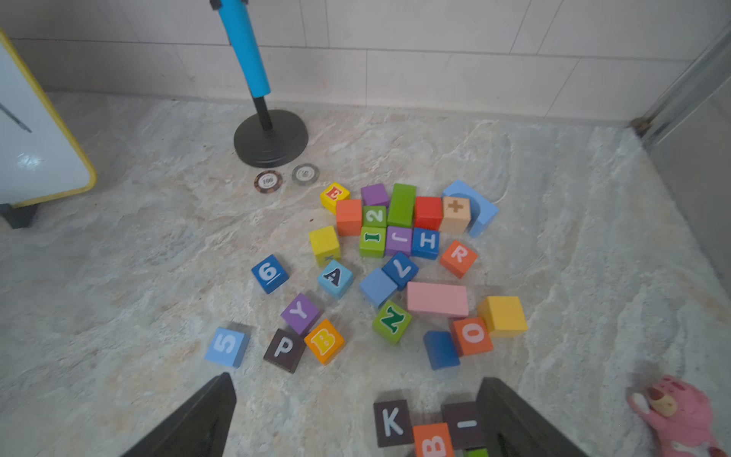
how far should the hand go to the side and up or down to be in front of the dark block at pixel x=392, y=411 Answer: 3 cm right / 13 cm down
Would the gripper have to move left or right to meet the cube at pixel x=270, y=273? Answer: left
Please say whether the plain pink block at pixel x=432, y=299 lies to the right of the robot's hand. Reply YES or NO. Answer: YES
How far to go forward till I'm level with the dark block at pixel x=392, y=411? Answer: around 7 cm
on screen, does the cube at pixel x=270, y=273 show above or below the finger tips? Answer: above
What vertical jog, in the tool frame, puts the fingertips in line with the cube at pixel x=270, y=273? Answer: 7 cm down
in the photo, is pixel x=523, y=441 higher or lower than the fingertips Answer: lower
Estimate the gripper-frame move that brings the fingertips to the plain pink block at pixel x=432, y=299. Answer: 8 cm right / 8 cm down / 15 cm forward
